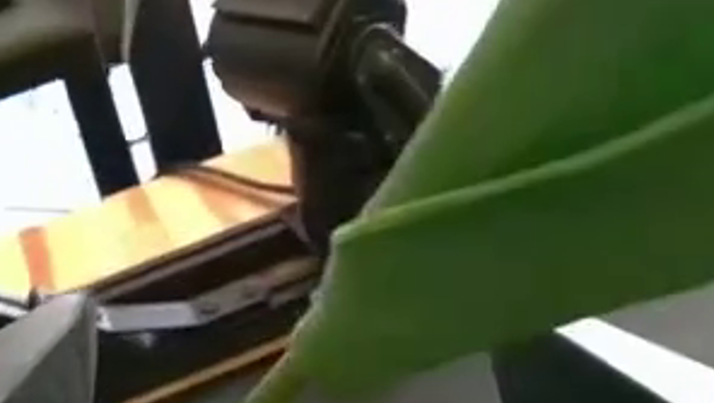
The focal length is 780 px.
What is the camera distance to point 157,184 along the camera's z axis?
520mm

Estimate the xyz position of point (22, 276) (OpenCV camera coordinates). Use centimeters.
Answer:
(-19.5, 4.4, 43.6)

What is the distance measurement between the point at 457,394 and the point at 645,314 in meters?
0.096

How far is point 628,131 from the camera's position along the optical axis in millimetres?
77

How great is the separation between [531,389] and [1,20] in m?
0.677

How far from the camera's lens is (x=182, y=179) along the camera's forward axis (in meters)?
0.519

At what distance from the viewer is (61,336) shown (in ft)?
0.269

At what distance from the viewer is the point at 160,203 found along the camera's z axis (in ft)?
1.633

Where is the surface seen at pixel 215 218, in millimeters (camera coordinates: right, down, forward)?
(-87, 10, 475)

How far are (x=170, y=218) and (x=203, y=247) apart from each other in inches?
3.16

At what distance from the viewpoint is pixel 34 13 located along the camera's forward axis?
25.90 inches

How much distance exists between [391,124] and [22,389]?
0.293 m

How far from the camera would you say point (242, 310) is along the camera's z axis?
14.35 inches

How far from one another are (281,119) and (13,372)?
27.5 cm

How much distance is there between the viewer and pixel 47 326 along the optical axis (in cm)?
8.5

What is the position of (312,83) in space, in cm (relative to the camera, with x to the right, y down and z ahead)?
(-1.9, -4.9, 32.3)

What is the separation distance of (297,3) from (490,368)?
177mm

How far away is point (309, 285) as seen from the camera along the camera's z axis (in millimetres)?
382
